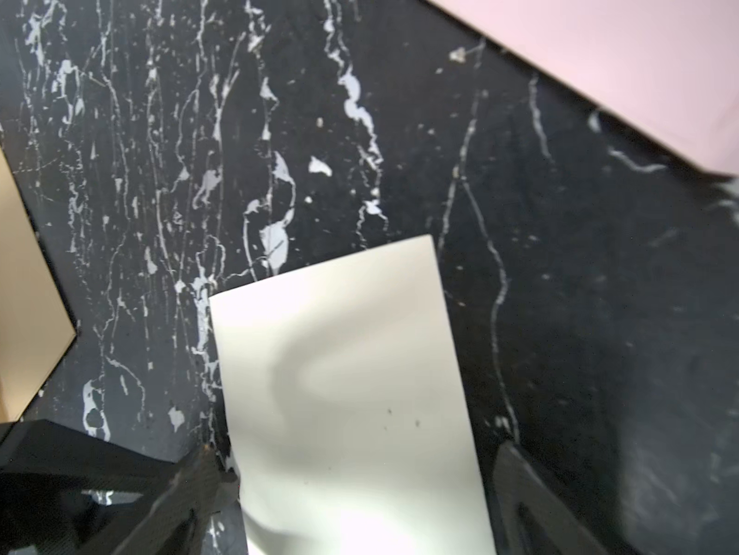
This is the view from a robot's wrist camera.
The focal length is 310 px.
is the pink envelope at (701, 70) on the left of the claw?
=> No
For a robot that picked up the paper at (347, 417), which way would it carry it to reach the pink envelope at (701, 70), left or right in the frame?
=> Right
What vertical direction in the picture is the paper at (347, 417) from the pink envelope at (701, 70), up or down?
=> Down
